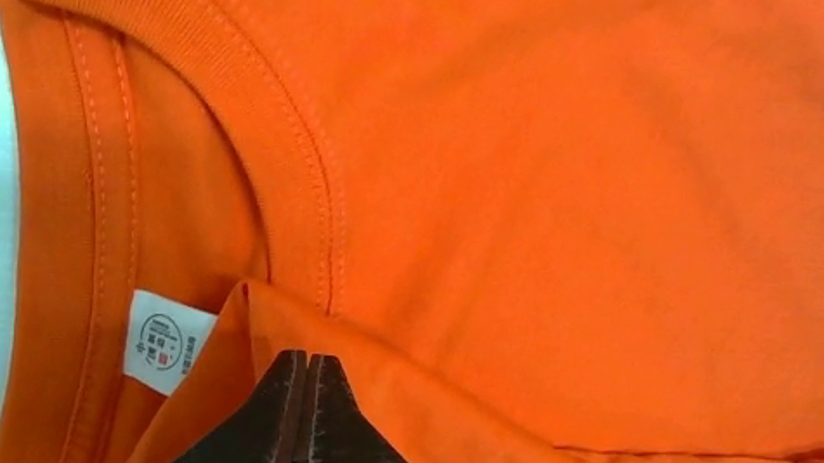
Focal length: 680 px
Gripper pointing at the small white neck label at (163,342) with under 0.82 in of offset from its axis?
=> No
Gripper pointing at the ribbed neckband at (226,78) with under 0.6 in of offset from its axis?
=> No
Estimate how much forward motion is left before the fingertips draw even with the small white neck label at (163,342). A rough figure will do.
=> 1 in
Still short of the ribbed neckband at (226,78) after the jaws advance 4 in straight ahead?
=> No
